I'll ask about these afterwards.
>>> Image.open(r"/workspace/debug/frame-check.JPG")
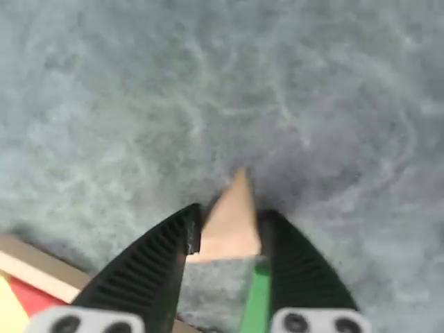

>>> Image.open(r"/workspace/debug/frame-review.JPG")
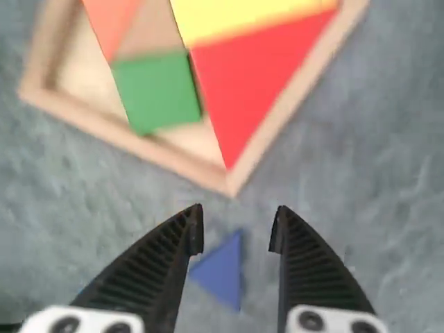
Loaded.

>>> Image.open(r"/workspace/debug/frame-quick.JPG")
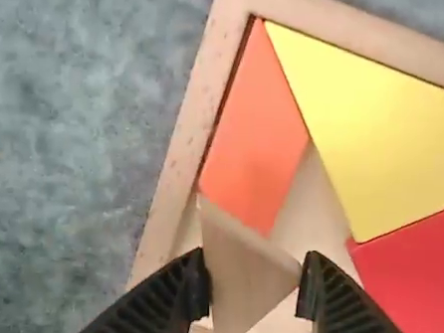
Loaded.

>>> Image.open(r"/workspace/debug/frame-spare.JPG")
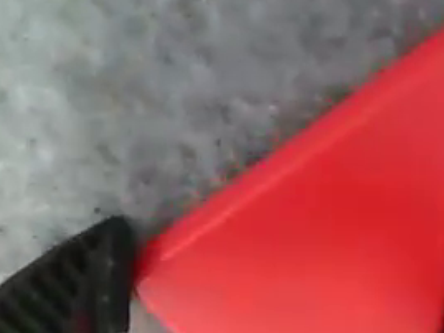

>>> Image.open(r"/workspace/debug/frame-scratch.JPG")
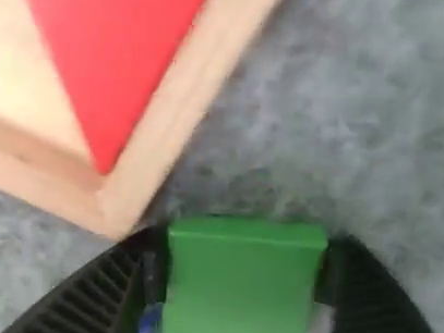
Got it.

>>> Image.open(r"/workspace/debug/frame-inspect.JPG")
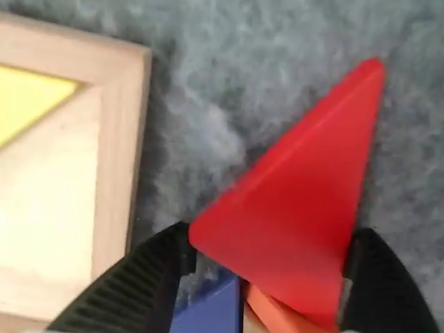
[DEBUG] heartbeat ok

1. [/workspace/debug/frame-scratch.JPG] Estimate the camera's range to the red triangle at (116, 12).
Its depth is about 83 mm.
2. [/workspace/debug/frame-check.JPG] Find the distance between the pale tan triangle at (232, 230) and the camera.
113 mm, roughly.
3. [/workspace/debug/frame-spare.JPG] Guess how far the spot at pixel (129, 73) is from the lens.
Looks like 109 mm.
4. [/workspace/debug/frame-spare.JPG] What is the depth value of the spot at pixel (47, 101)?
Roughly 111 mm.
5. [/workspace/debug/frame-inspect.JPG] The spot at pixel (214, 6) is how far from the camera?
I'd say 85 mm.
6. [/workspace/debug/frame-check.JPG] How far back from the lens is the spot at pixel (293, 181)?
It's roughly 111 mm from the lens.
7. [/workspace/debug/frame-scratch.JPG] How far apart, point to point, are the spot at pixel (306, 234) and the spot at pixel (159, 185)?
Estimated: 36 mm.
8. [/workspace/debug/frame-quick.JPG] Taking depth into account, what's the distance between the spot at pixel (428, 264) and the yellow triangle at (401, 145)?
Just about 38 mm.
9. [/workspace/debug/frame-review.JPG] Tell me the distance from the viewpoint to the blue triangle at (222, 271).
201 mm, roughly.
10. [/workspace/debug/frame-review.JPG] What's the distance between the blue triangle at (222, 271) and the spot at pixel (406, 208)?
It comes to 117 mm.
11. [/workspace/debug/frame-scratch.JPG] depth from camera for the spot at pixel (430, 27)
Estimated at 94 mm.
